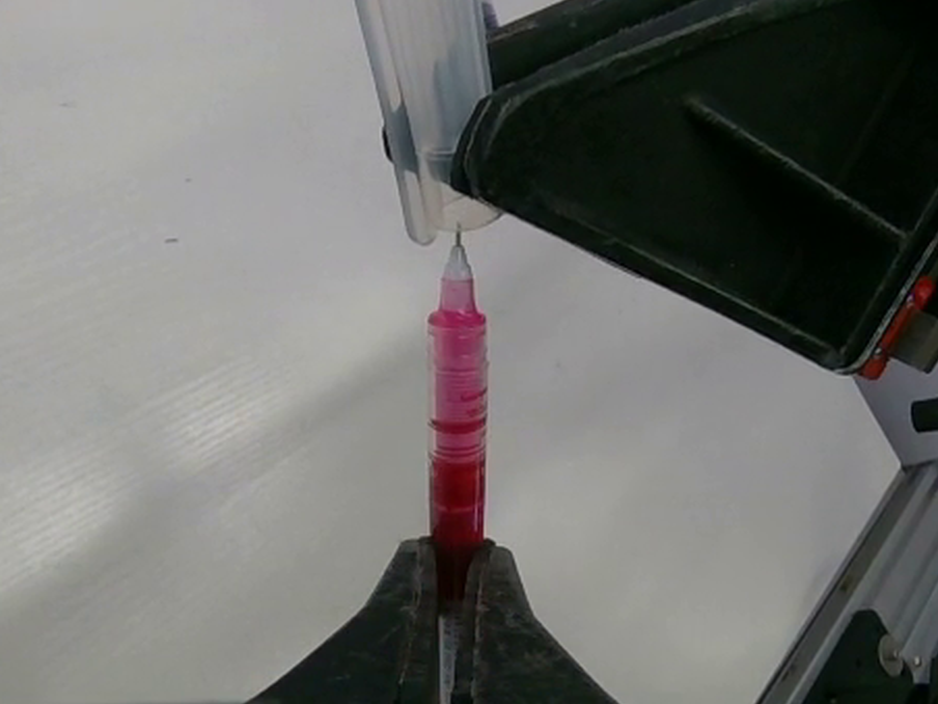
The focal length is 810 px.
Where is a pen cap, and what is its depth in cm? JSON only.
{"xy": [422, 7], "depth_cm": 9.6}
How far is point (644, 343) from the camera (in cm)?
51.9
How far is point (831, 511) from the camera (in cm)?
59.6
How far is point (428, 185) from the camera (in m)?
0.107
